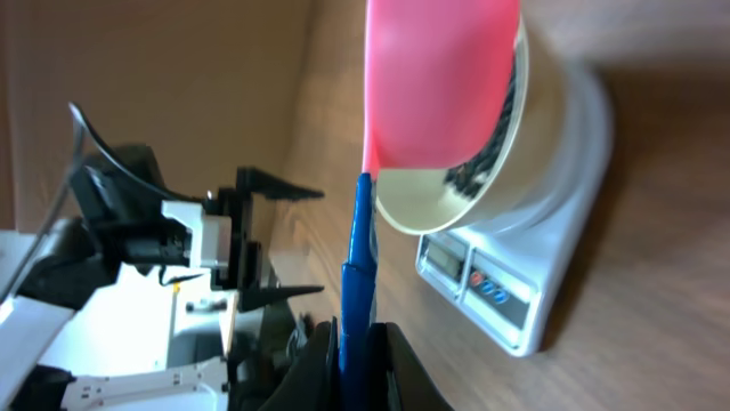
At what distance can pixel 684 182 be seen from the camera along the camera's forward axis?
20.4 centimetres

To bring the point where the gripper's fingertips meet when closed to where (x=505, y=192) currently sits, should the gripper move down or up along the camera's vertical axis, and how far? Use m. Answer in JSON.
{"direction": "up", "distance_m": 0.042}

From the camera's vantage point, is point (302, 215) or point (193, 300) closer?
point (302, 215)

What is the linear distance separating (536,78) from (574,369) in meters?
0.196

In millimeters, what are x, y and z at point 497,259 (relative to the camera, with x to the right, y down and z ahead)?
(107, 43, 289)

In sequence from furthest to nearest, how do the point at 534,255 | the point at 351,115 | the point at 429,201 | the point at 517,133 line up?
1. the point at 351,115
2. the point at 429,201
3. the point at 534,255
4. the point at 517,133

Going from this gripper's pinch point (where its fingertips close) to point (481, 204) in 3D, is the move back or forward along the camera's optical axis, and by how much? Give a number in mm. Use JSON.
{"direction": "forward", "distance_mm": 117}

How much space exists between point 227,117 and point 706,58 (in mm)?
904

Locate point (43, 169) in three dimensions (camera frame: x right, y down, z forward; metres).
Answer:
(-0.711, -0.079, 0.820)

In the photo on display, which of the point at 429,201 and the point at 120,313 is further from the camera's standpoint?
the point at 120,313

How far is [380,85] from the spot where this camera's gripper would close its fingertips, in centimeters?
7.1

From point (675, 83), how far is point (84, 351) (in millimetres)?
2513

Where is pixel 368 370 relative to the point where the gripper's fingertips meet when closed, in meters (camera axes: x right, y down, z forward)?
(0.002, -0.001, -0.020)

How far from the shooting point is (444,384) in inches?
14.42

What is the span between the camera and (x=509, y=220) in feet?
0.854

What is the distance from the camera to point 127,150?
340 millimetres

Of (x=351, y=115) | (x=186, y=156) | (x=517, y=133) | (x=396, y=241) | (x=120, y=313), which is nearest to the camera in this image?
(x=517, y=133)

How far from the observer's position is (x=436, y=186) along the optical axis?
0.323 m

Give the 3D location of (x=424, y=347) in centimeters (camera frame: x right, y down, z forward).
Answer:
(6.9, 15.4, 39.9)

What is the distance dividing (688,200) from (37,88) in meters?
1.042

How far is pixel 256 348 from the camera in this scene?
0.578 meters

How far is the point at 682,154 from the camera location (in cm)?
20.6

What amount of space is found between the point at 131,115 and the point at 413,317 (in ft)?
2.613

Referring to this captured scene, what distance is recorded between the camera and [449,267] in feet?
1.127

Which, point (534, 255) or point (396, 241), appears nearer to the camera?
point (534, 255)

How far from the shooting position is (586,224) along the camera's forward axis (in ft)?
0.825

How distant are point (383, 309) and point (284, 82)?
27.07 inches
